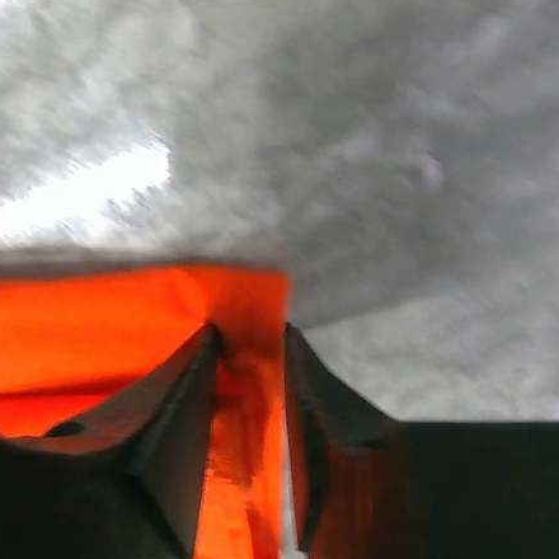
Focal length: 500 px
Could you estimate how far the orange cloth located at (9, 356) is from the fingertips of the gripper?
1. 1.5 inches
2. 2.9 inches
2.
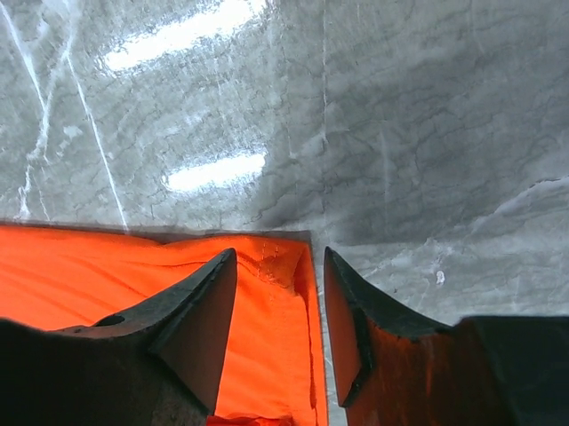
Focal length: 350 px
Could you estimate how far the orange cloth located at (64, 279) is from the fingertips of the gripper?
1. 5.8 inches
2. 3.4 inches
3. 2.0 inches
1.
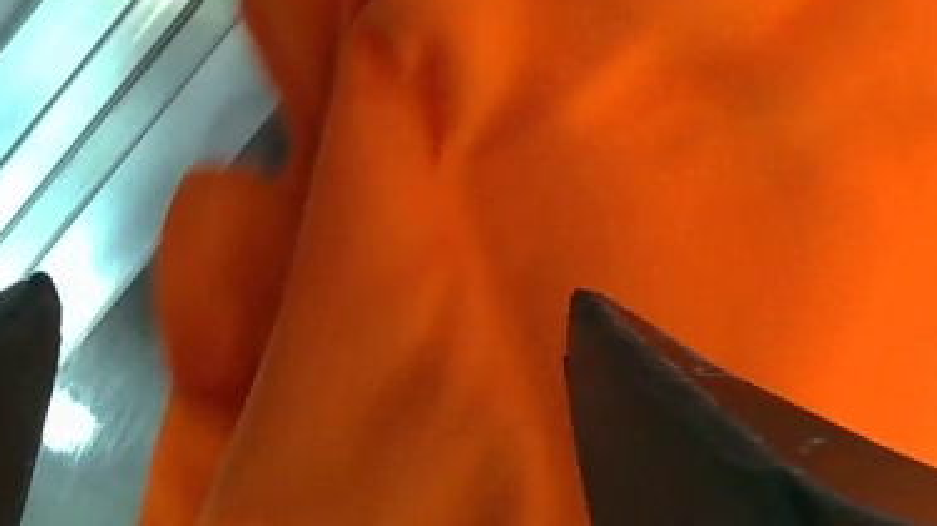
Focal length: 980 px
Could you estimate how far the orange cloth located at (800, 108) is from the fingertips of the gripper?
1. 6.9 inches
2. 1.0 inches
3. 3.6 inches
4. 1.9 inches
3.
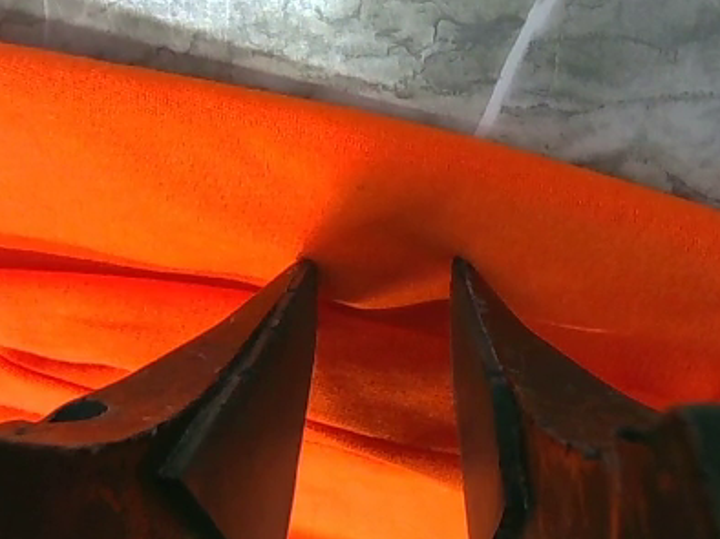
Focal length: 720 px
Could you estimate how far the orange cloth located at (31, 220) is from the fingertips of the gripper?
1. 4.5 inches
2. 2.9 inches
2.
